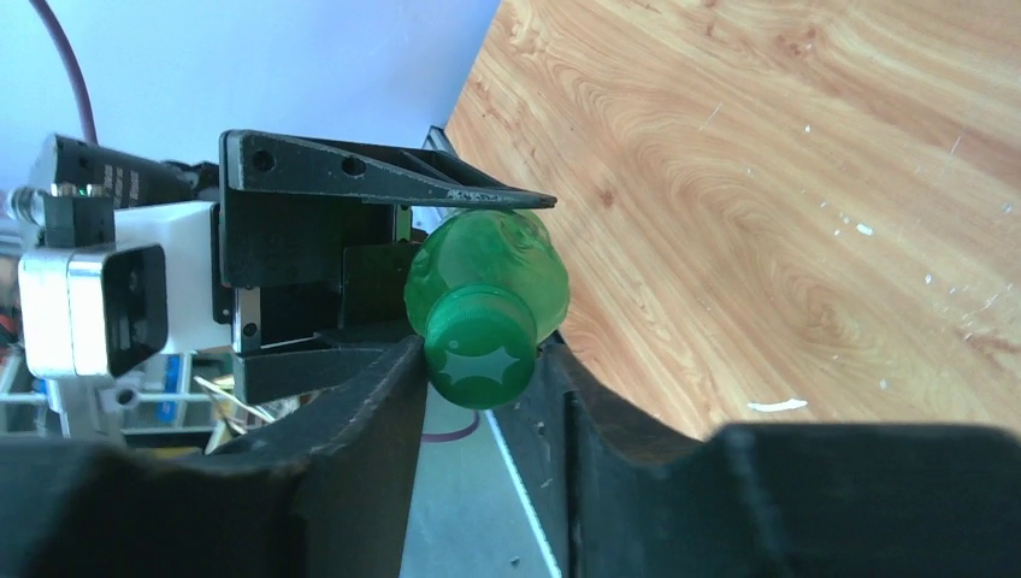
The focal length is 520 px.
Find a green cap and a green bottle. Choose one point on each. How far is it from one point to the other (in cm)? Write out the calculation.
Green cap: pixel (479, 325), depth ~ 13.1 cm
Green bottle: pixel (487, 295), depth ~ 13.7 cm
Offset in the image plane ~ 0.8 cm
Depth offset = 13.7 - 13.1 = 0.6 cm
Distance = sqrt(offset in the image plane**2 + depth offset**2) = sqrt(0.8**2 + 0.6**2) = 1.0 cm
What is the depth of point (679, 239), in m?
0.36
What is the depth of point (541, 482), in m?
0.45
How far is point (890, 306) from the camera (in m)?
0.25
